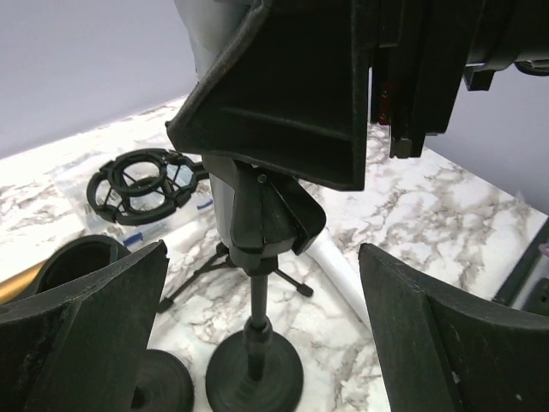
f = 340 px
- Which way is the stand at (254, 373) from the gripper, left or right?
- Left
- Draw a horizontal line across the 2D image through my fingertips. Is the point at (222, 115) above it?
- Yes
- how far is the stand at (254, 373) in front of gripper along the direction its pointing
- 0.5 inches
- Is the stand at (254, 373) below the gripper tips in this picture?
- Yes
